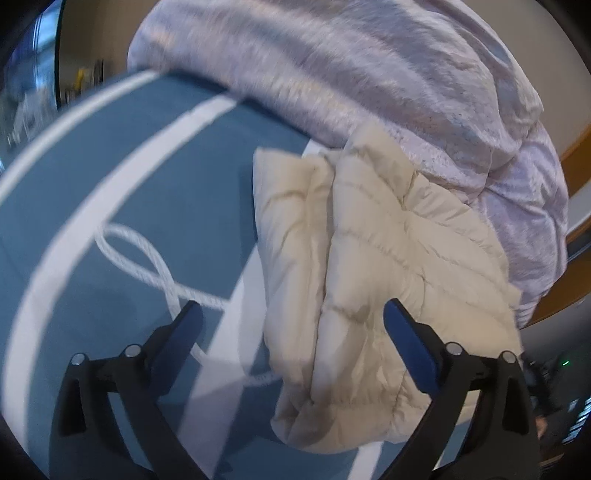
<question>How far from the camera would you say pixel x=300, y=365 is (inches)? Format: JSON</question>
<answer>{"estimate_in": 4.2}</answer>
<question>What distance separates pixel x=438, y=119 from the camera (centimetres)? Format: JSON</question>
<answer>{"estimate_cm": 22.3}</answer>
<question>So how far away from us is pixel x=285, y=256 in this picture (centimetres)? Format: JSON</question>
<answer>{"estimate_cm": 12.8}</answer>
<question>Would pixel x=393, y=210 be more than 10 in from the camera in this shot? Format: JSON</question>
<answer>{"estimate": false}</answer>
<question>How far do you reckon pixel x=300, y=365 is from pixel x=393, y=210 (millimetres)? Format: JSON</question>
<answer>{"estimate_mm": 141}</answer>
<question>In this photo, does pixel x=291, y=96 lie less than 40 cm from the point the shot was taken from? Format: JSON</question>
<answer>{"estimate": true}</answer>
